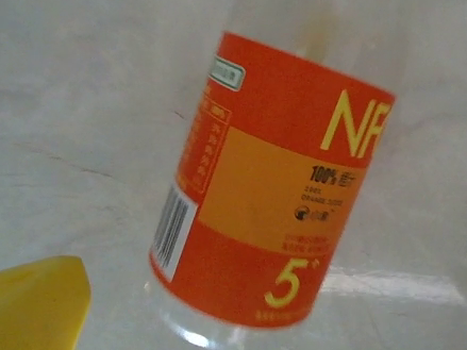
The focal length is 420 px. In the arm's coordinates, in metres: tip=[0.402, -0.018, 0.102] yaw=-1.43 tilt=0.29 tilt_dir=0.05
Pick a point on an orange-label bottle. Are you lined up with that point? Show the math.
Orange-label bottle: pixel (276, 203)
Where the gripper would land: (292, 238)
Offset right in the picture ≈ -0.005 m
Offset up in the picture ≈ 0.010 m
Picture right, in the arm's axes = (cos(yaw), sin(yaw)) = (cos(-1.43), sin(-1.43)) = (0.140, -0.990)
Picture up, in the arm's axes = (-sin(yaw), cos(yaw)) = (0.990, 0.140)
Move = offset right × picture right + offset up × picture up = -0.005 × (0.140, -0.990) + 0.010 × (0.990, 0.140) = (0.009, 0.006) m
New position = tip + move = (0.402, -0.018) + (0.009, 0.006) = (0.411, -0.012) m
Length of the move = √(0.009² + 0.006²) = 0.011 m
Lined up (within 0.02 m)? 0.011 < 0.02, so yes
